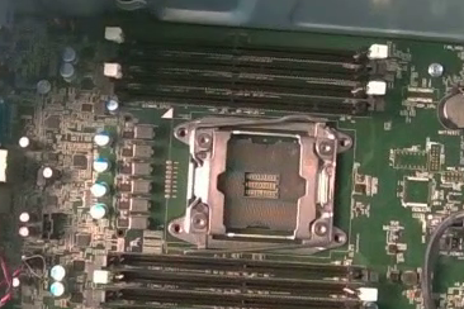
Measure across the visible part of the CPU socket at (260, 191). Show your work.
Actual size ≈ 7.5 cm
Edges: (260, 119), (260, 248)
Apparent size = 248 - 119 = 129 px
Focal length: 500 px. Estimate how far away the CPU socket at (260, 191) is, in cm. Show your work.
Depth = focal length · actual size / apparent size = 500 · 7.5 / 129 = 29.1 cm
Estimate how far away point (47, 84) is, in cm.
29.2
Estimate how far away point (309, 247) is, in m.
0.291
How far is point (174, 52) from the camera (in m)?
0.291
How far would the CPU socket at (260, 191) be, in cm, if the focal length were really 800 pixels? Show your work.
Depth = focal length · actual size / apparent size = 800 · 7.5 / 129 = 46.5 cm
